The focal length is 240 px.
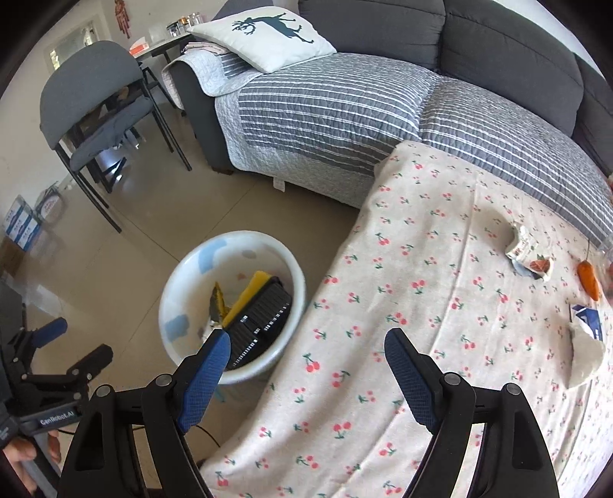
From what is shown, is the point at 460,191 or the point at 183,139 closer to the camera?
the point at 460,191

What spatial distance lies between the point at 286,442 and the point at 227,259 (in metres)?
0.247

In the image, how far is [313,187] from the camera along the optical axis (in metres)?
0.602

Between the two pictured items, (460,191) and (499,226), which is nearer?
(499,226)

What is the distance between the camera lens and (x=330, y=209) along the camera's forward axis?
69.6 cm

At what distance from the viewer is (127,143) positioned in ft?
4.762

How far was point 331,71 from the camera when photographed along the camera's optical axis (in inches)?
16.58

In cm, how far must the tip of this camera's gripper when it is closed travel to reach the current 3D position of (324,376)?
8.4

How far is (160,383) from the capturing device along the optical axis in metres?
0.066

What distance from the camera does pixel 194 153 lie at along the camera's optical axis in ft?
3.325

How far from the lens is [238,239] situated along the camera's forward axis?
0.294m

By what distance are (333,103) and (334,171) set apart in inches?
6.62

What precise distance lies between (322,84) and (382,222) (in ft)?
1.212

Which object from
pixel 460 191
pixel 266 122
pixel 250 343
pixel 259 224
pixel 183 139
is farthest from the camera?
pixel 183 139

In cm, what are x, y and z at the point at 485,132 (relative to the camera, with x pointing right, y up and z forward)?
(32.3, 25.0, 28.4)

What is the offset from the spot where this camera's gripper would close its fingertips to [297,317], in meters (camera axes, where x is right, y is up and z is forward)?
(-0.011, -0.009, 0.091)

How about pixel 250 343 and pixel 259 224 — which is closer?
pixel 250 343

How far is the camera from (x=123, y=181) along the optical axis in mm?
1044

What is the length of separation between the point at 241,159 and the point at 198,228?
0.271m

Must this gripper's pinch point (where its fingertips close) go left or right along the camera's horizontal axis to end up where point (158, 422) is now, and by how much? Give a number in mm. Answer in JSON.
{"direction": "left", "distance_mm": 46}

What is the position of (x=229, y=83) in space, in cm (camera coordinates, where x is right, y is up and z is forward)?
(-21.8, 51.5, 47.5)

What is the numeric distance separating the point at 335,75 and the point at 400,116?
202 mm

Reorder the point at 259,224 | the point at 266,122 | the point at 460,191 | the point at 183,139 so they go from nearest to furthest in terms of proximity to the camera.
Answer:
1. the point at 460,191
2. the point at 266,122
3. the point at 259,224
4. the point at 183,139

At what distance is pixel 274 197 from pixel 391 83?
0.508 m

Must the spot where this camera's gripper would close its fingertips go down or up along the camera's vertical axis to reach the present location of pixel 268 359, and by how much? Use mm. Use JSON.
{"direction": "down", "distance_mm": 46}

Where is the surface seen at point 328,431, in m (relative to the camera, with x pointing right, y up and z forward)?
(0.016, -0.133, 0.161)

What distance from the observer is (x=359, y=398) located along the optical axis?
0.171m
